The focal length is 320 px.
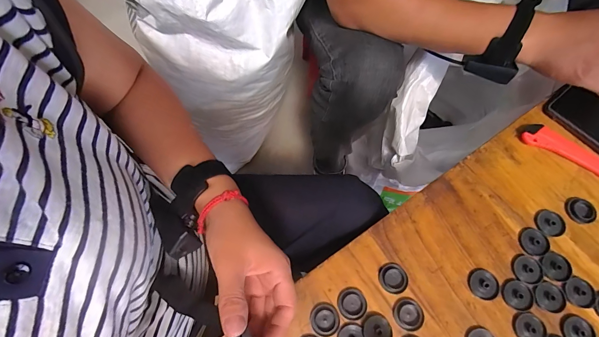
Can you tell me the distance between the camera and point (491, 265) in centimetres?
38.7

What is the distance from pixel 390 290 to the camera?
14.83 inches

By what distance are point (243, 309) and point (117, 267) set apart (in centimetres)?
9.7

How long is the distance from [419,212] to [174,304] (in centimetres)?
32.8

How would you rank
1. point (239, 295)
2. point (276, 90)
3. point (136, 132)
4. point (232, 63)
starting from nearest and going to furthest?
point (239, 295)
point (136, 132)
point (232, 63)
point (276, 90)

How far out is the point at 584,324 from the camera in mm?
359

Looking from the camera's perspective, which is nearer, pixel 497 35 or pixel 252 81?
pixel 497 35

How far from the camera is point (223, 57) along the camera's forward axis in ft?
1.991

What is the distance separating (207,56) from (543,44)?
0.520 meters

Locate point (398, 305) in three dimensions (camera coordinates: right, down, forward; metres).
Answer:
(0.115, 0.160, 0.371)

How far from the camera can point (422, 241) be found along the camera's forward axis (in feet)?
1.312

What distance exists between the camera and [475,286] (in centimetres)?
37.7

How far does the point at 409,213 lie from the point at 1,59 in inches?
16.11

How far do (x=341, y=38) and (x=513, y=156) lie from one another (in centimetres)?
29.6

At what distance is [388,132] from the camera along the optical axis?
61.6cm

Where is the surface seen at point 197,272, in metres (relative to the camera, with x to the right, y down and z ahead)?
(-0.142, 0.145, 0.443)

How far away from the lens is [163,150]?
1.064 ft

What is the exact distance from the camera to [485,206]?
16.34 inches

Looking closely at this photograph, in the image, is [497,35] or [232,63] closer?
[497,35]

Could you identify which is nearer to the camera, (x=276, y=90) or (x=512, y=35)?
(x=512, y=35)

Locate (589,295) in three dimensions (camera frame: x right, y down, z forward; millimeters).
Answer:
(338, 148, 370)

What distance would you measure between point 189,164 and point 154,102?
0.281ft

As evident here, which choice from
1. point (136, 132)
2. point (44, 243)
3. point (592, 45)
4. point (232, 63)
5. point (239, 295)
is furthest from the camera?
point (232, 63)
